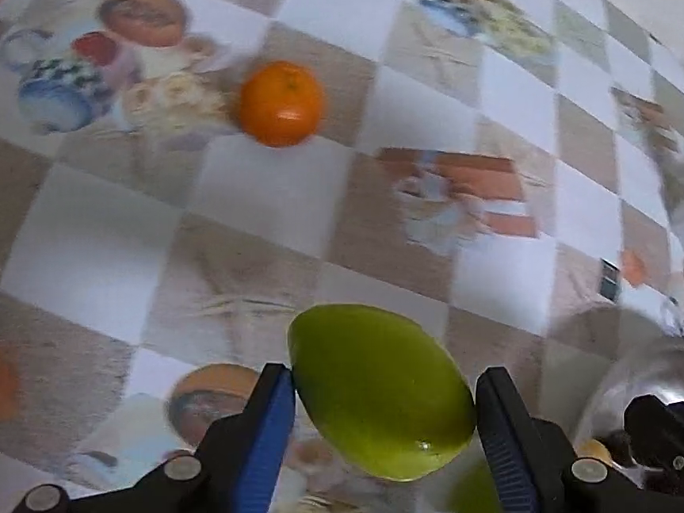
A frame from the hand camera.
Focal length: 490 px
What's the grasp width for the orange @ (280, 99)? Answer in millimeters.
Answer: Around 38 mm across.
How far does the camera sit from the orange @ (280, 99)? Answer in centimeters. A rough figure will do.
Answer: 20 cm.
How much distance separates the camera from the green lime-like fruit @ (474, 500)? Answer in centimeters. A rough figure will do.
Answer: The green lime-like fruit @ (474, 500) sits about 19 cm away.
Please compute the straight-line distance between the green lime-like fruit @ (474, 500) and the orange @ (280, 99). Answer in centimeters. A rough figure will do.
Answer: Roughly 19 cm.
